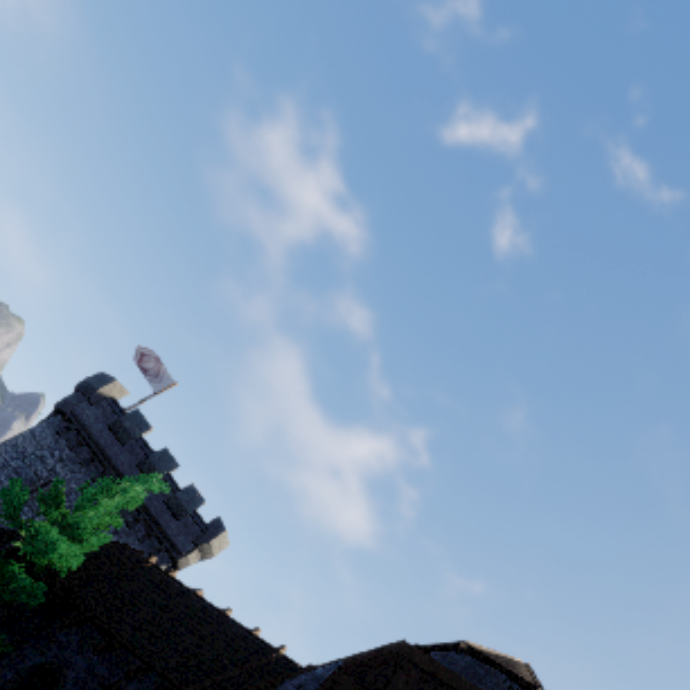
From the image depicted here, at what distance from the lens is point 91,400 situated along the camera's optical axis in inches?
1663

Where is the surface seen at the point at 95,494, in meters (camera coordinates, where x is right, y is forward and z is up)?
(-6.79, 21.65, -4.40)

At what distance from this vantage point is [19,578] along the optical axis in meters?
19.8

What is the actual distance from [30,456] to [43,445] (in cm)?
88

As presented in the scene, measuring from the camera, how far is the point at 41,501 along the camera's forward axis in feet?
69.9

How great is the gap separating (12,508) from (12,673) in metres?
4.39

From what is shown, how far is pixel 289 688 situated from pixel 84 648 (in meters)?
7.60

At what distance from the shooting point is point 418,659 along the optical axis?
1626 cm

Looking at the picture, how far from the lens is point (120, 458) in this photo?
41975mm

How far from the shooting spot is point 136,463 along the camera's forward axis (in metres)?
42.3

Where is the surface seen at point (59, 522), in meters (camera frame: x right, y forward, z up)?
(-7.46, 20.80, -4.94)

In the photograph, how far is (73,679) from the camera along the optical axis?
19.9m

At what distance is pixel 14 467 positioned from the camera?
39.7 m

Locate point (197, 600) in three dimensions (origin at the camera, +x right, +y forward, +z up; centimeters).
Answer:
(-461, 2358, -834)

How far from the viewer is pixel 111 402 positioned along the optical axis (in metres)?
43.0
